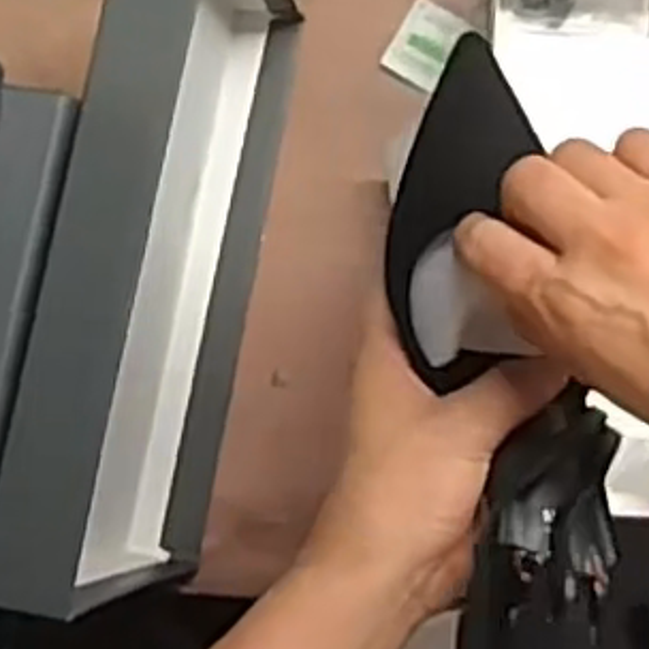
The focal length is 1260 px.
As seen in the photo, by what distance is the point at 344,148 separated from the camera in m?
0.69

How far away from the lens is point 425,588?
0.44 metres

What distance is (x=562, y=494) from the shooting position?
444 mm

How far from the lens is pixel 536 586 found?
15.22 inches

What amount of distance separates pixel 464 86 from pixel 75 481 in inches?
8.39

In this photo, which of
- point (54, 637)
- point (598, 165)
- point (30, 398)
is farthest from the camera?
point (54, 637)

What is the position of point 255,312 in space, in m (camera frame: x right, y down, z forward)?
(-0.037, -0.007, 0.687)

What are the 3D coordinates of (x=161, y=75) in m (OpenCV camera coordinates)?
(-0.066, -0.101, 0.516)

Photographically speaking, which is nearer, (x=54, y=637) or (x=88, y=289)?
(x=88, y=289)

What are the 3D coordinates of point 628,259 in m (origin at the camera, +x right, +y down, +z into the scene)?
(0.094, -0.020, 0.385)

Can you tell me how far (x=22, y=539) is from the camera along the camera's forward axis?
0.51 metres

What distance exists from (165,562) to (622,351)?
1.158 feet

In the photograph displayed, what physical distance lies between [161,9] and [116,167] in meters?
0.07

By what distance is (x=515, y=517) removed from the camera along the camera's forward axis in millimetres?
436

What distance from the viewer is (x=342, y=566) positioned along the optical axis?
0.43m

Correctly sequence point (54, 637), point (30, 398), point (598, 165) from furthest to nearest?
point (54, 637), point (30, 398), point (598, 165)

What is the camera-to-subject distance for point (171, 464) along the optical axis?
0.69 metres

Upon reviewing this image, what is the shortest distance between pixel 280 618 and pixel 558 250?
0.15 metres

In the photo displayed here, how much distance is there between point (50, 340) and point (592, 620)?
244 mm

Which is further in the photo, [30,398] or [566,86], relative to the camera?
[566,86]

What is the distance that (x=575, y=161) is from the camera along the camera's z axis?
0.41 metres

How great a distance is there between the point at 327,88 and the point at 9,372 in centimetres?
25.9

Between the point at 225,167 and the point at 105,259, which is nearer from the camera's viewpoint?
the point at 105,259
